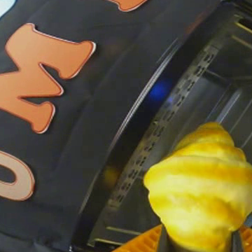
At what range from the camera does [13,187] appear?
0.656 m

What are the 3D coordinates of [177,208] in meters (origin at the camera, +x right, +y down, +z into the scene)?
(0.027, 0.052, 0.117)

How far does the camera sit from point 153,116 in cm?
15.6

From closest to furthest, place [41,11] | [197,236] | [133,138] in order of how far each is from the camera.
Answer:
[197,236]
[133,138]
[41,11]

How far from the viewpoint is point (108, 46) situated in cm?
58.0

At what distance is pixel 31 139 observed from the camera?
62.4cm

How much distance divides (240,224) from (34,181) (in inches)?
26.22

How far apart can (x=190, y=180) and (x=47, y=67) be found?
1.879ft

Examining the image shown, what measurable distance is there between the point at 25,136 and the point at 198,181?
1.986ft

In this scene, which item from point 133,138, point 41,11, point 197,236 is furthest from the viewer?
point 41,11

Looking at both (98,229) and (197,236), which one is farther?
(98,229)

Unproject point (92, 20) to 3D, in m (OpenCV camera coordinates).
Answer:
(-0.113, -0.324, 0.559)

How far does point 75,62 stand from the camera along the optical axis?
1.926ft

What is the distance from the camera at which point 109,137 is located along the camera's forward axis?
64.0 cm

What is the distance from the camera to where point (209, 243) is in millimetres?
103

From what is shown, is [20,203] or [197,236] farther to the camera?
[20,203]

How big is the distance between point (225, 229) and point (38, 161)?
62.5 centimetres

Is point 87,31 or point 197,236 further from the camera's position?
point 87,31

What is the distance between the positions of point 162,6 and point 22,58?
41.0 centimetres

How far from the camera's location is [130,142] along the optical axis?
160mm

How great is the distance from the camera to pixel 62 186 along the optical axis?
26.12 inches

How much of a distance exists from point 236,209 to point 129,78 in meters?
0.536

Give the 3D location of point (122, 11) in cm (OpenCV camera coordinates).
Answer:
(-3.7, -35.5, 55.8)
